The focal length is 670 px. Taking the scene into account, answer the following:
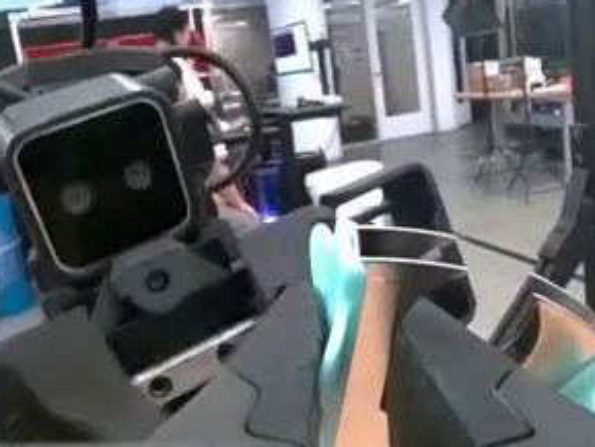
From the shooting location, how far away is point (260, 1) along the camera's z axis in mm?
4930

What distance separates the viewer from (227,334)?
0.18 meters

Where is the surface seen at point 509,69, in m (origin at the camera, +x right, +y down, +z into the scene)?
(1.596, -1.165, 5.002)

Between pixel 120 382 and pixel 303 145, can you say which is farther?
pixel 303 145

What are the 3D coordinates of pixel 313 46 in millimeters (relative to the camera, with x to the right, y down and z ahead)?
(116, -1291, 4827)

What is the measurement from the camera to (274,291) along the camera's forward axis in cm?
17.2

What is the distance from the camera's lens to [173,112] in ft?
0.63

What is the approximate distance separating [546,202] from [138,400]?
4717mm

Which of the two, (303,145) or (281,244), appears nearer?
(281,244)

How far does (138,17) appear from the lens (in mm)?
4573

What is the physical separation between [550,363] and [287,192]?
155.67 inches

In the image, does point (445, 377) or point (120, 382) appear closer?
point (445, 377)

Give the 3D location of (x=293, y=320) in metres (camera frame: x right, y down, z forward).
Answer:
(-0.001, 0.013, 0.091)

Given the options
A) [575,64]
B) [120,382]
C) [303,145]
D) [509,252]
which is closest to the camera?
[120,382]

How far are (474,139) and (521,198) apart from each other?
2.591 ft

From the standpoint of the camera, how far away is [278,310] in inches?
3.72

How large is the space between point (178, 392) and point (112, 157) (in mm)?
66

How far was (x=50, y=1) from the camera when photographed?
4.49 meters

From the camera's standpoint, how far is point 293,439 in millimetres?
62

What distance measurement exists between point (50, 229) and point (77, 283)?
0.02 m

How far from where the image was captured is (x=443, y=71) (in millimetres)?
5294

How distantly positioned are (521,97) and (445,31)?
2.727ft

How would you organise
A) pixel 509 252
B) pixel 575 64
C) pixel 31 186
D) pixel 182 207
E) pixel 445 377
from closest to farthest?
pixel 445 377, pixel 31 186, pixel 182 207, pixel 575 64, pixel 509 252
